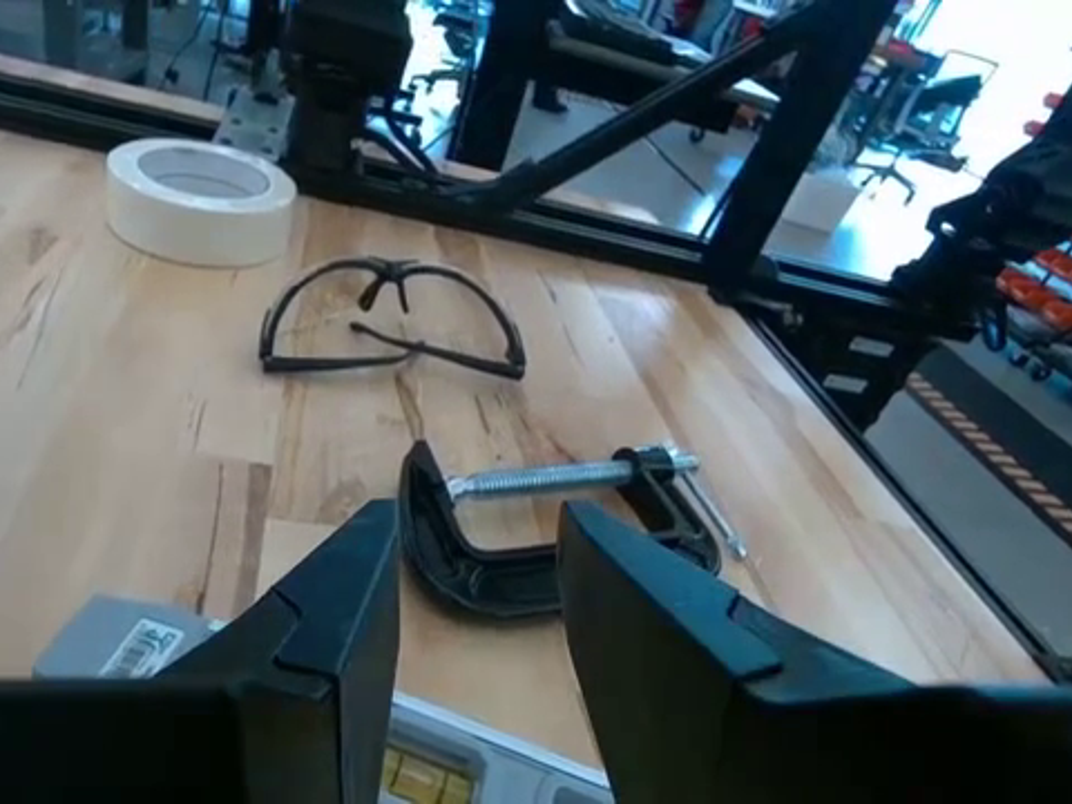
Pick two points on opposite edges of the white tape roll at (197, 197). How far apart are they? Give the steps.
Real span ≈ 10.8 cm
Edge pixels: (108, 191), (292, 216)
Span in the image = √((292 − 108)² + (216 − 191)²) = 186 px
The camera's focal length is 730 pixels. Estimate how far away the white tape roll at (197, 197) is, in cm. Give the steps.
Distance = focal length × real span ÷ span in the image = 730 × 10.8 ÷ 186 = 42.4 cm
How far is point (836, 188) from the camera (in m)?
4.37
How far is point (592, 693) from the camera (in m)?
0.09
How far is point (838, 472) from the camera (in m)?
0.44
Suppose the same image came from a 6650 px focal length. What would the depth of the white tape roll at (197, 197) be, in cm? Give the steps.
Distance = focal length × real span ÷ span in the image = 6650 × 10.8 ÷ 186 = 386.1 cm
